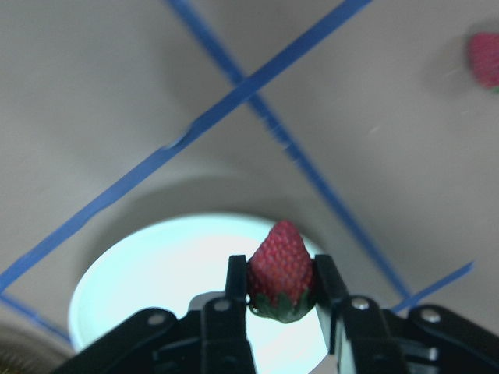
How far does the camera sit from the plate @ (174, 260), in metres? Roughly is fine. 0.26 metres
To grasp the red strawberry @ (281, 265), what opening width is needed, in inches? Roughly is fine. 1 inch
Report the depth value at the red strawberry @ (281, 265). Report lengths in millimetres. 140 millimetres
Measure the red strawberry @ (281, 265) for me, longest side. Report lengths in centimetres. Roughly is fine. 4 centimetres
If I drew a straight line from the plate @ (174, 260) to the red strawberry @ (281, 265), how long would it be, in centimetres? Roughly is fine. 14 centimetres
